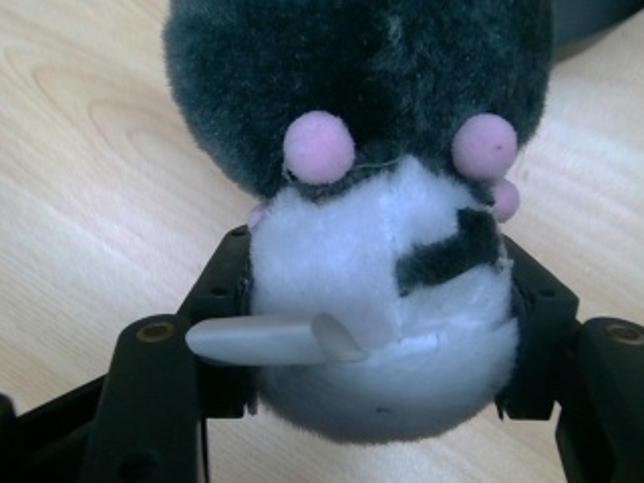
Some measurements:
How far off is the spot at pixel [67, 145] from whoever took this picture? A rough figure will do. -> 19 cm
i need the depth for the spot at pixel [622, 87]
A rough figure will do. -> 18 cm
What distance is there between the spot at pixel [226, 385] and the spot at pixel [59, 159]? A rough figure will do. -> 16 cm
Tell me the distance from the camera to the spot at pixel [141, 276]. A rough figure will do. -> 19 cm
Depth-wise, the spot at pixel [226, 385] or the spot at pixel [610, 99]: which comes first? -> the spot at pixel [226, 385]
